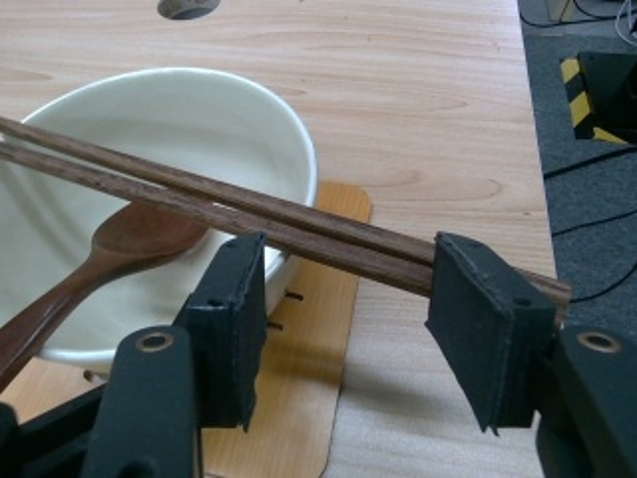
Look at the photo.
From where the picture was taken, the white bowl at column 132, row 120 is about 18 cm away.
From where the picture was taken, the wooden spoon at column 90, row 269 is about 13 cm away.
For the spot at pixel column 317, row 50 versus the spot at pixel column 498, row 297, the deeper object is the spot at pixel column 317, row 50.
From the lens, the spot at pixel column 580, row 156 is about 104 cm away.
The scene depth at the spot at pixel column 333, row 32 is 31 cm.
The camera's distance to the spot at pixel column 148, row 144 comes out to 19 cm.
